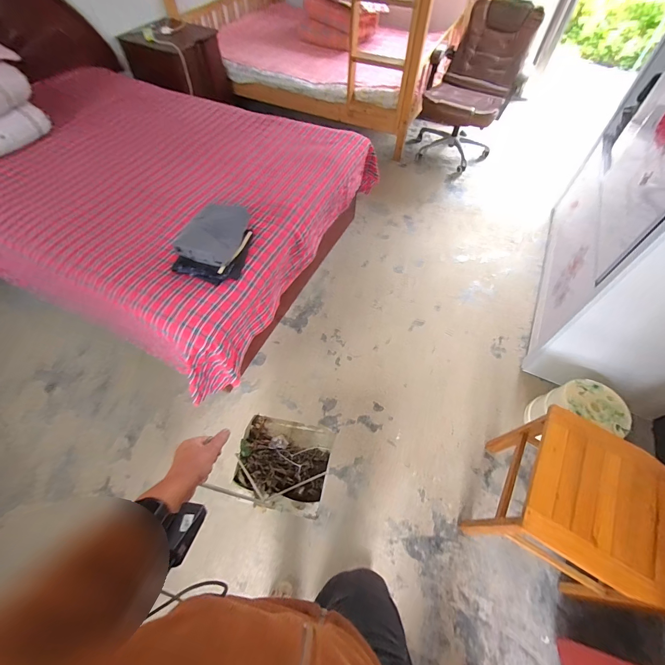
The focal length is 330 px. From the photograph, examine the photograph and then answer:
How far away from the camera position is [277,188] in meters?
1.54

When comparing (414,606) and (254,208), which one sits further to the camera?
(254,208)

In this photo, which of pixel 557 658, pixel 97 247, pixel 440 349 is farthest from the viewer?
pixel 440 349

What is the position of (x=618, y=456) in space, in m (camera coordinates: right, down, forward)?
(0.827, 0.359, 0.939)

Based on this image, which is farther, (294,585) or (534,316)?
(534,316)

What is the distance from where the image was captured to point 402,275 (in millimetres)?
1955

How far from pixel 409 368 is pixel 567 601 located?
0.98 meters

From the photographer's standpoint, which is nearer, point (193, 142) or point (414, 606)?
point (414, 606)

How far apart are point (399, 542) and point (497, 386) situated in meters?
0.84

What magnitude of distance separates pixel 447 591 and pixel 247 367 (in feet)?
3.83

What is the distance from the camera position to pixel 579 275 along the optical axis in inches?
56.07

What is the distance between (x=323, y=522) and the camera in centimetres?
120.8

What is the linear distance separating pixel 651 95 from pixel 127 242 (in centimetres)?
256.3

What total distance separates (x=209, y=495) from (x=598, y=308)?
167.9 centimetres

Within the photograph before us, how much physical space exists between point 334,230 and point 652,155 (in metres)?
1.44

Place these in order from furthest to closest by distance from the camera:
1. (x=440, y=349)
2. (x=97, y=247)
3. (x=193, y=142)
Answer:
1. (x=193, y=142)
2. (x=440, y=349)
3. (x=97, y=247)

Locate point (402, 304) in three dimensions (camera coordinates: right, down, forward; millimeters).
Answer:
(391, -156, 1814)

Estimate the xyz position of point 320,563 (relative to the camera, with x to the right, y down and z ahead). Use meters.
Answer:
(-0.041, 0.816, 1.148)

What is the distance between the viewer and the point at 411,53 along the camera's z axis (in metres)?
2.19

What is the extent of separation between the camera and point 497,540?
117.1 cm

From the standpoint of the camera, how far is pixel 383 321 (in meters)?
1.75

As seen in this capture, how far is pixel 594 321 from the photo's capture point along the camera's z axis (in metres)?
1.34

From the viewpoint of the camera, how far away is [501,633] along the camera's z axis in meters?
1.05
